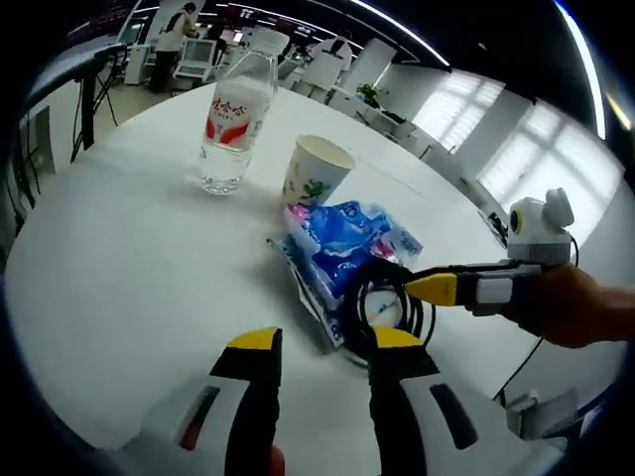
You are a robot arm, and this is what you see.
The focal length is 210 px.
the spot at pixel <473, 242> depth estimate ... 0.62 meters
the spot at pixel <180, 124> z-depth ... 0.26 meters
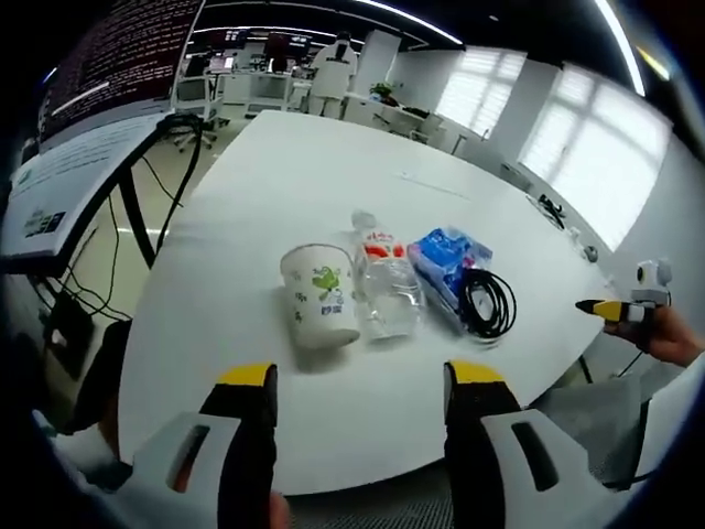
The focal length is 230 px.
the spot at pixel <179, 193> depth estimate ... 0.20 meters
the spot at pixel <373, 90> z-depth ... 3.01 meters
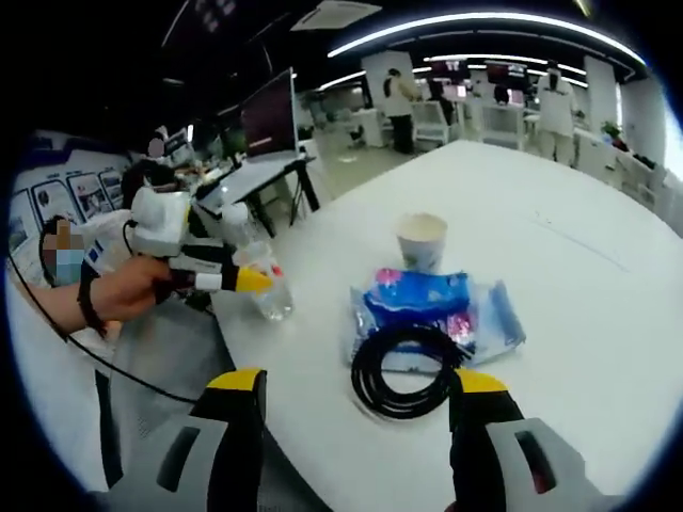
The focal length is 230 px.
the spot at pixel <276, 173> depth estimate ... 0.47 meters
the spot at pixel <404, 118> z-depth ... 2.52 meters
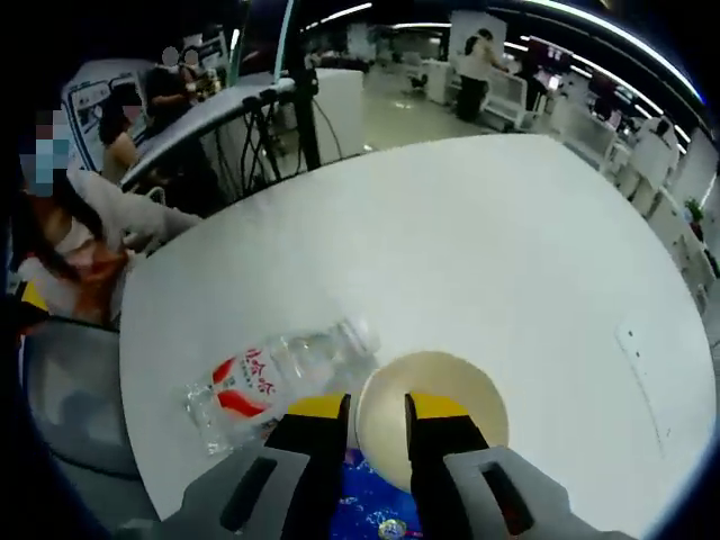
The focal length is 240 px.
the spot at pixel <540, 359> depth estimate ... 0.18 meters
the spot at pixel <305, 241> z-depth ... 0.26 meters
